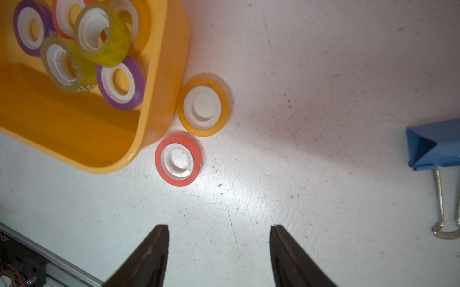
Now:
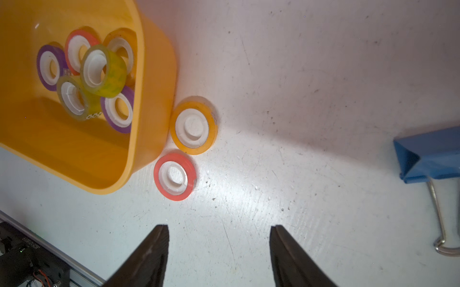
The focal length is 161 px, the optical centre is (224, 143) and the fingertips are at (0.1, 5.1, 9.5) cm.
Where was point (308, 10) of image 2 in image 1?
out of view
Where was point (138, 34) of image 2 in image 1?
out of view
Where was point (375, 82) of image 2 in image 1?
[395, 69]
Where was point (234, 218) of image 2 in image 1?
[241, 205]
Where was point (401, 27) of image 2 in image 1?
[425, 16]
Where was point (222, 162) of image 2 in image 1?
[232, 146]
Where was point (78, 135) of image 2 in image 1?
[65, 109]
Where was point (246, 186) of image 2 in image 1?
[256, 172]
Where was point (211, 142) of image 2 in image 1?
[223, 124]
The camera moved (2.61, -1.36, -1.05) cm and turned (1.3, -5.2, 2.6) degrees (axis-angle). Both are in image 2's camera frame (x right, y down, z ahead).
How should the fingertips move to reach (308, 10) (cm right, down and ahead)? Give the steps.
Match in image 1: out of view, so can't triangulate
Depth by eye ≈ 13.4 cm
Right of the camera ≈ 7.0 cm
Down from the camera ≈ -10.3 cm
Offset = (right, down, depth) - fingertips = (7.0, -10.3, 13.4) - (0.1, 5.1, 9.5) = (6.9, -15.4, 3.9) cm
Between the fingers? no
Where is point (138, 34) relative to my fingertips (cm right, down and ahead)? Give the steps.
Match in image 1: out of view, so can't triangulate
Depth by eye ≈ 11.1 cm
Right of the camera ≈ -5.9 cm
Down from the camera ≈ -7.0 cm
Offset = (right, down, depth) - fingertips = (-5.9, -7.0, 11.1) - (0.1, 5.1, 9.5) = (-6.0, -12.1, 1.6) cm
Between the fingers? no
